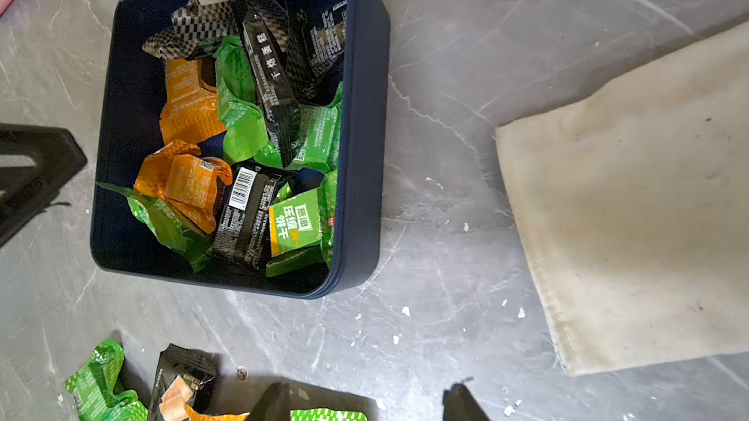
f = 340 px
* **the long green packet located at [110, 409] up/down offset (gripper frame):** down 16.5 centimeters
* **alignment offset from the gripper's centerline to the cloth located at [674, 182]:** right 14.9 centimeters; up 2.4 centimeters
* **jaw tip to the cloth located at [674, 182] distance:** 17.7 centimeters
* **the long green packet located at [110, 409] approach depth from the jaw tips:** 11.0 centimeters
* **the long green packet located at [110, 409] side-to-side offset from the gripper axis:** left 19.8 centimeters
